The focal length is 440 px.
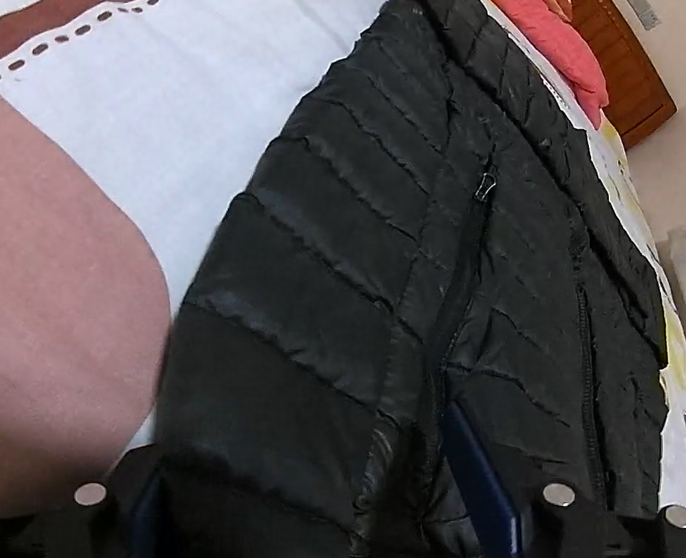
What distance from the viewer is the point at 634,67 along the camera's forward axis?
1483mm

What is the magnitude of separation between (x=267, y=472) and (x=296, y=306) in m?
0.05

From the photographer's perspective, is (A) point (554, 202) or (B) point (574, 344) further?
(A) point (554, 202)

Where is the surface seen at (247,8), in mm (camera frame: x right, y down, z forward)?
(-51, -149, 205)

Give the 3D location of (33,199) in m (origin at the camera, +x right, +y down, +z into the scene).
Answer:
(-0.089, -0.024, 0.103)

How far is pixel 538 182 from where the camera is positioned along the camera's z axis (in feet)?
1.19

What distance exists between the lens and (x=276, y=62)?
20.1cm

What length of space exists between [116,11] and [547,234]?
0.32 m

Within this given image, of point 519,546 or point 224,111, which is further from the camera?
point 224,111

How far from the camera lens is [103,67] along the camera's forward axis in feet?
0.44

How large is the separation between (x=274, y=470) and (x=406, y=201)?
137 millimetres

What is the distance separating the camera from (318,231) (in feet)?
0.52

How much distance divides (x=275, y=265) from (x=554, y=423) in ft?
0.58

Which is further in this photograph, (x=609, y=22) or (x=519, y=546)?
(x=609, y=22)

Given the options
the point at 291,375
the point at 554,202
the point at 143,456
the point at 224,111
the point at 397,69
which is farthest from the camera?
the point at 554,202

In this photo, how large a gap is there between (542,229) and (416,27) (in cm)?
18.6

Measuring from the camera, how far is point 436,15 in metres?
0.32

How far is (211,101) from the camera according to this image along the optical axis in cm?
16.3

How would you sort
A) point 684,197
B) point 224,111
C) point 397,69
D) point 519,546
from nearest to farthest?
point 519,546 → point 224,111 → point 397,69 → point 684,197

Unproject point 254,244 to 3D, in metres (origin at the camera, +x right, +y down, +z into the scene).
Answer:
(-0.029, -0.011, 0.139)

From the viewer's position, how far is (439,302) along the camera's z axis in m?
0.19

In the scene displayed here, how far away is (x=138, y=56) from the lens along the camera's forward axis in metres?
0.15

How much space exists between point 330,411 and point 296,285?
42mm
